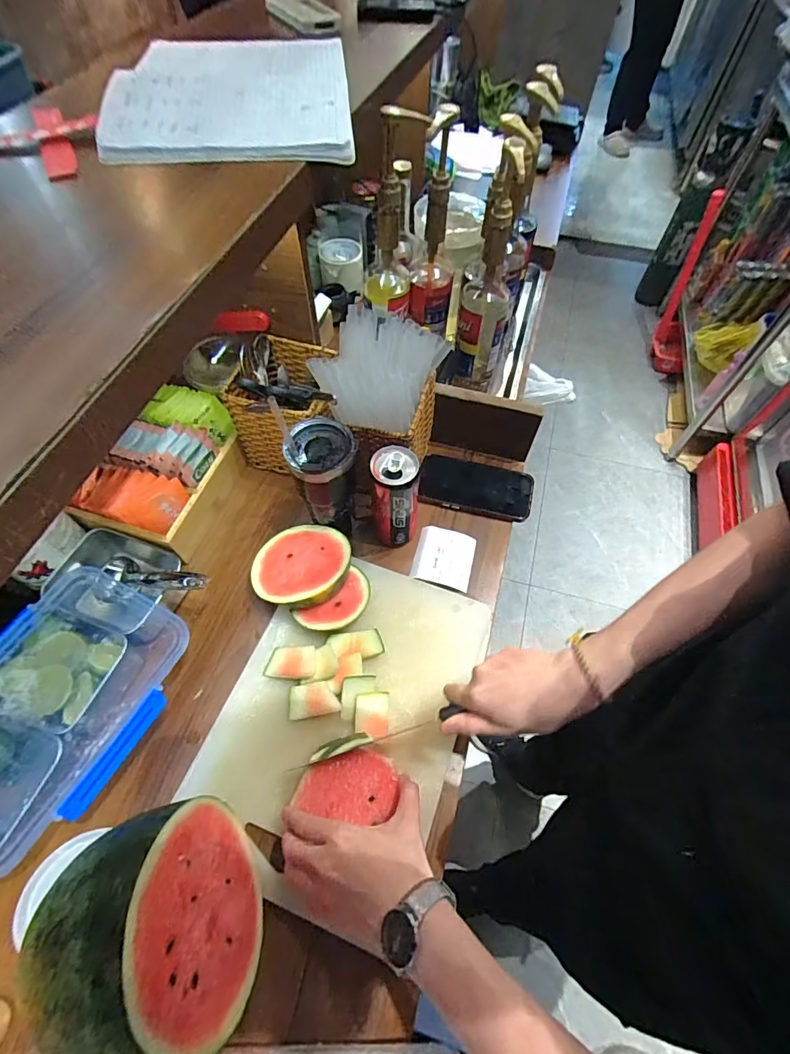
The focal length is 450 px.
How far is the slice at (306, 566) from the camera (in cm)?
55.5
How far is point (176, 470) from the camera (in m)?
0.552
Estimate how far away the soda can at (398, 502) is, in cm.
55.4
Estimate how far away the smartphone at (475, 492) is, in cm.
65.1
